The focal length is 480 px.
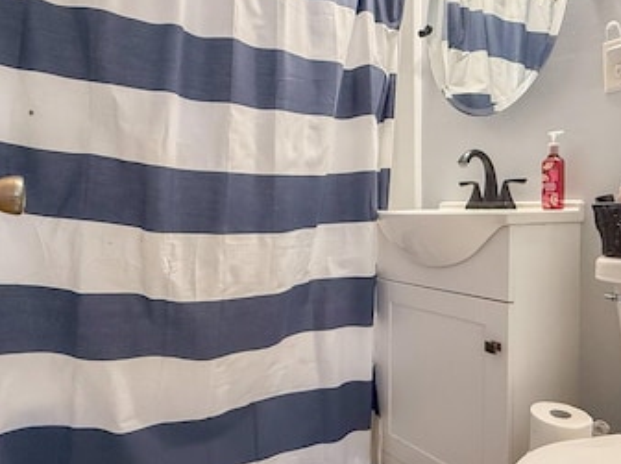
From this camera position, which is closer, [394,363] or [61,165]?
[61,165]

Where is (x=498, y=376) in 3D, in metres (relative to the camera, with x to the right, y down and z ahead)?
(0.45, 0.34, 1.15)

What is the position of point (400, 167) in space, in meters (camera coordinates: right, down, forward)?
(0.34, -0.25, 1.79)

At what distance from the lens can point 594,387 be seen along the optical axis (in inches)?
49.1

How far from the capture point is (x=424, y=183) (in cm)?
174

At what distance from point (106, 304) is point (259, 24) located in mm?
836

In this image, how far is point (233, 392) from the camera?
1.32 meters

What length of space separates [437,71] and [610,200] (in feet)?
2.53

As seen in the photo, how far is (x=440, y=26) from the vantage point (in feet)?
5.38

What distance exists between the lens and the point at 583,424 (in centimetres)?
104

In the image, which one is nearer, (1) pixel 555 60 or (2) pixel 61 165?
(2) pixel 61 165

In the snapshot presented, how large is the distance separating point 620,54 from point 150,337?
137 cm

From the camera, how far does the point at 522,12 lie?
4.61 ft

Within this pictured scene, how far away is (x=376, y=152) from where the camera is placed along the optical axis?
1533 mm

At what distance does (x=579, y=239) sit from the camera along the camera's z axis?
1.25 meters

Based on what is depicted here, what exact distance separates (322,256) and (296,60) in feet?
1.94

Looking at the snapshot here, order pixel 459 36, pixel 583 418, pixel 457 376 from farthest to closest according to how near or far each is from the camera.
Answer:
1. pixel 459 36
2. pixel 457 376
3. pixel 583 418

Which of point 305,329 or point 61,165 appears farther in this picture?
point 305,329

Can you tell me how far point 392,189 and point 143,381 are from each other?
3.51 feet

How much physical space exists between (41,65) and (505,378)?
1272 millimetres

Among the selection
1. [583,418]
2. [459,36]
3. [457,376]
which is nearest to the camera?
[583,418]

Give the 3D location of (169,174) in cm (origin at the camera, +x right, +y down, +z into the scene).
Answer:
(-35, -15, 119)

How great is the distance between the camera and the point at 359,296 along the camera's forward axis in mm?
1529
